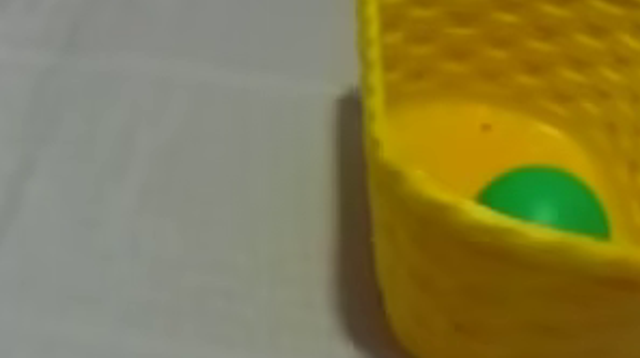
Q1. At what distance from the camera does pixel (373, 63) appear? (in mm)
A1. It's 289 millimeters away.

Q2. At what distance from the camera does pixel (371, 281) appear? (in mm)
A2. It's 353 millimeters away.

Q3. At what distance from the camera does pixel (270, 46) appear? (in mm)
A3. It's 472 millimeters away.

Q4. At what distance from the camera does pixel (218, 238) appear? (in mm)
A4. It's 357 millimeters away.

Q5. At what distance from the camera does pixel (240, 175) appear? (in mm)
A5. It's 388 millimeters away.

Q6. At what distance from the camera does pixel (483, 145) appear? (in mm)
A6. It's 433 millimeters away.

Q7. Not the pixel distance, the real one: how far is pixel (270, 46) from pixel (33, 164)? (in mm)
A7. It's about 159 millimeters.

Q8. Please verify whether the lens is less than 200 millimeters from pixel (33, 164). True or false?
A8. false

